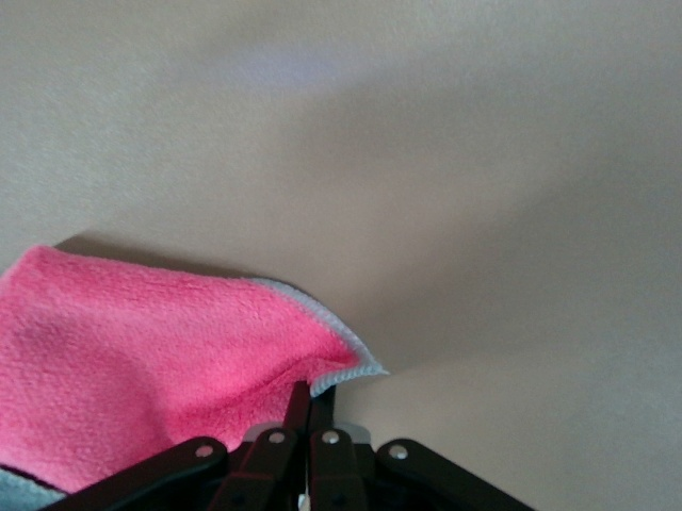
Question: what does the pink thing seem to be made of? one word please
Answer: fabric

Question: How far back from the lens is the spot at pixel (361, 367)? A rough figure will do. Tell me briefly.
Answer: Around 7 inches.

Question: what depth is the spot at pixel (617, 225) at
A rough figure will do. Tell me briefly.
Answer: Maybe 7 inches.

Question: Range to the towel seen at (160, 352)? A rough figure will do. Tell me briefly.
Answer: Somewhere near 6 inches.

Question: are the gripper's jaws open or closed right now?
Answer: the jaws look closed, with their tips together.

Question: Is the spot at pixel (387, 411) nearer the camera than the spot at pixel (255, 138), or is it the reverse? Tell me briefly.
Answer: the spot at pixel (255, 138)

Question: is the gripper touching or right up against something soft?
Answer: yes, it is

